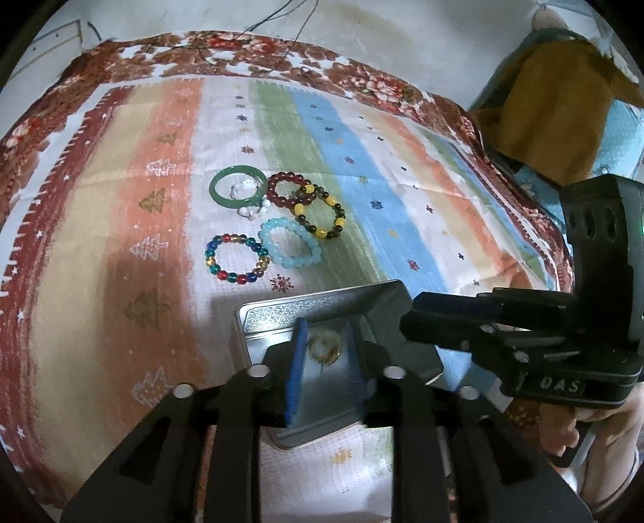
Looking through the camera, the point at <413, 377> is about 7.3 cm away.
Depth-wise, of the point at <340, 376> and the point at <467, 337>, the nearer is the point at <467, 337>.
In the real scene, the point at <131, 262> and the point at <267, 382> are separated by 20.4 cm, point to point.
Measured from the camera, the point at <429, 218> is 43.4 cm away.
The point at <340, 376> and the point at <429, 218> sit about 34.5 cm from each other.
